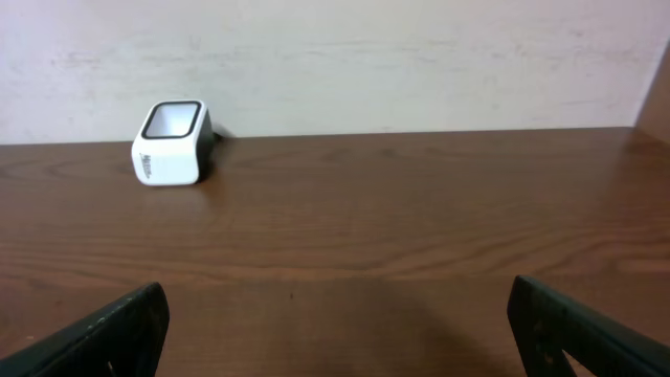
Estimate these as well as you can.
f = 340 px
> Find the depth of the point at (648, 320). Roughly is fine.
Roughly 27 centimeters
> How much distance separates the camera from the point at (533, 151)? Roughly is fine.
Roughly 52 centimeters
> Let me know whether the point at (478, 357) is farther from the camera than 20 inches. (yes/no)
No
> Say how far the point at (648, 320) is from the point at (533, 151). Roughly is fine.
Roughly 31 centimeters
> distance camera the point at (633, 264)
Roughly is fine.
Roughly 32 centimeters
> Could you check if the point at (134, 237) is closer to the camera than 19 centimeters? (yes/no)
No
